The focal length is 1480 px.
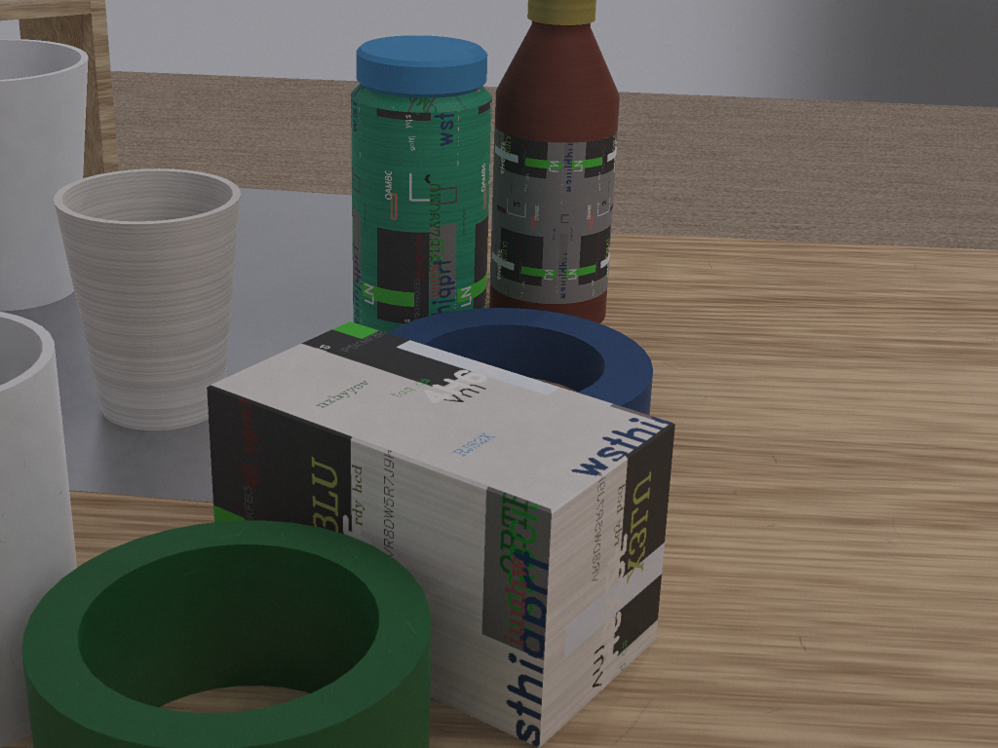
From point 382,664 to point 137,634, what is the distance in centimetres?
8.3

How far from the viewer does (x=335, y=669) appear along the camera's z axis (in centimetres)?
42.1

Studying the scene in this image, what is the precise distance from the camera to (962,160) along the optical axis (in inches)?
174.07

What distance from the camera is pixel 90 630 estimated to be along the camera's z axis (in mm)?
385

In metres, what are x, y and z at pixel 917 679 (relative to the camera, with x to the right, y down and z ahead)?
(0.126, 0.092, 0.446)

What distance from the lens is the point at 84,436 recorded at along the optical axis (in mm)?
574

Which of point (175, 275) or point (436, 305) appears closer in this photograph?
point (175, 275)

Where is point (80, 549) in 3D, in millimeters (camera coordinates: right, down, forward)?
(-141, 59, 499)

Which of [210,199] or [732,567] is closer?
[732,567]

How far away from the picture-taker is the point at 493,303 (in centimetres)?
69.5

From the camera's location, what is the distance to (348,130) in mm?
4520

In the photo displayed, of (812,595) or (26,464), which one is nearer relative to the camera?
(26,464)

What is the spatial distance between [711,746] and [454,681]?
75 millimetres

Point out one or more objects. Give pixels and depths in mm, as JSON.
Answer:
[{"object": "cup", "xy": [152, 288], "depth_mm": 548}]

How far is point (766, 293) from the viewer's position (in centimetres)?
73.9

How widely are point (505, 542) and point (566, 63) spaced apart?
0.31 metres

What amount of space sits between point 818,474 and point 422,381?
189mm

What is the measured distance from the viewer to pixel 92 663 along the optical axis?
1.273 ft
